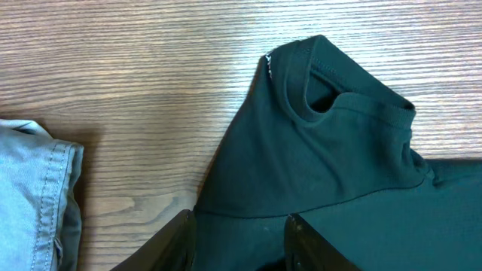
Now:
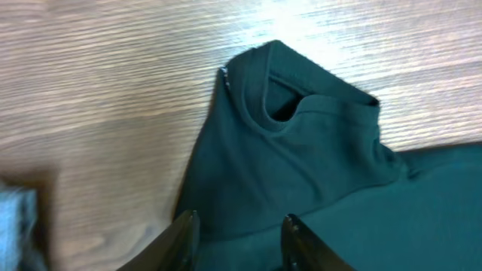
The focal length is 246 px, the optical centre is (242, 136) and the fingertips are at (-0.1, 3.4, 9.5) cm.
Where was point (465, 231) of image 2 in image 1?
out of view
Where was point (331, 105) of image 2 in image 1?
[365, 104]
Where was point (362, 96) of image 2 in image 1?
[398, 99]
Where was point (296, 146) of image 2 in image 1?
[325, 139]
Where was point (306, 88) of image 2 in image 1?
[343, 85]
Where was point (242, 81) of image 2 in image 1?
[285, 71]
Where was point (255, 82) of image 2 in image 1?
[297, 73]
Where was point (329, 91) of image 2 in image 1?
[365, 90]
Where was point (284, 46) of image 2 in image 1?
[327, 42]
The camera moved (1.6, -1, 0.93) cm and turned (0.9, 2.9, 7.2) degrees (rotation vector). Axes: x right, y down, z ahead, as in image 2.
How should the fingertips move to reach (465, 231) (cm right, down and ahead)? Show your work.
Same point in image 1: out of view, so can't triangulate
Depth ≈ 22.6 cm
Right of the camera ≈ 20.8 cm
Down from the camera ≈ 8.9 cm
From the fingertips = (right, down, depth) - fingertips = (20.8, 8.9, 22.6) - (-0.1, 3.4, 9.5) = (20.9, 5.5, 13.1) cm
Between the fingers? no
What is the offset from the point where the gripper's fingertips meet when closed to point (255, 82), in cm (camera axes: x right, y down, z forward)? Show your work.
Same point in image 1: (297, 73)
Lens distortion: small
With the camera's turn undone = (297, 73) rotated by (-0.9, -2.9, -7.2) degrees = (276, 72)
Disparity in x = 276 - 255 = 21 px
Pixels from centre = 276 - 242 = 34 px
Depth = (focal length · move right - pixels from centre · move ahead) / disparity = (246 · 1.6 - 34 · 0.93) / 21 = (393.6 - 31.62) / 21 = 361.98 / 21 = 17.2 cm
Right of the camera = (x - centre x) · depth / focal length = (255 - 242) · 17.2 / 246 = 0.9 cm
Down from the camera = (y - centre y) · depth / focal length = (82 - 136) · 17.2 / 246 = -3.8 cm
From the fingertips = (right, down, depth) - fingertips = (0.9, -3.8, 17.2) - (-0.1, 3.4, 9.5) = (1.0, -7.2, 7.7) cm
Between the fingers? no
